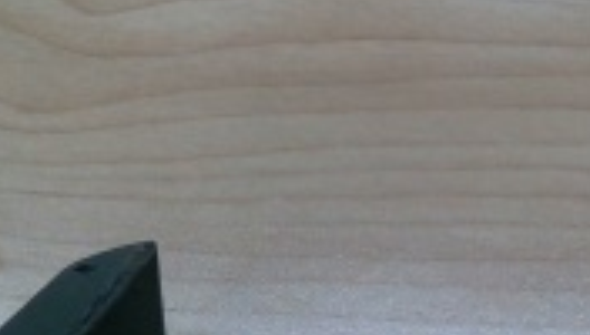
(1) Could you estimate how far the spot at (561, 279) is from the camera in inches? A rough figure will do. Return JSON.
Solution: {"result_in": 4}
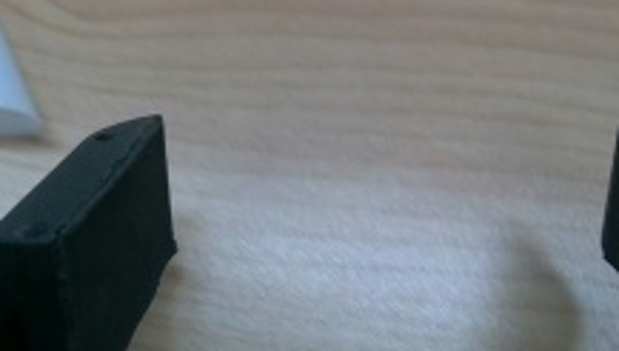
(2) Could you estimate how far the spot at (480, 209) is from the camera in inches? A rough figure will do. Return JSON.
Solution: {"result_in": 5}
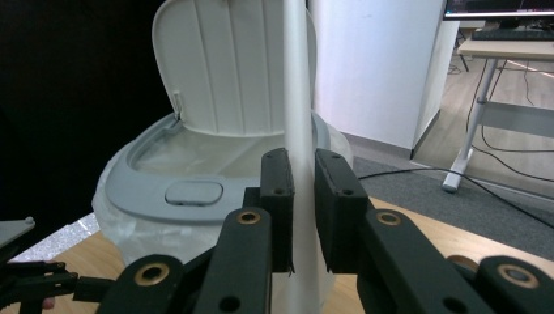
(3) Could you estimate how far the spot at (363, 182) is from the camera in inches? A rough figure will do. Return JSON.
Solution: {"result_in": 63}
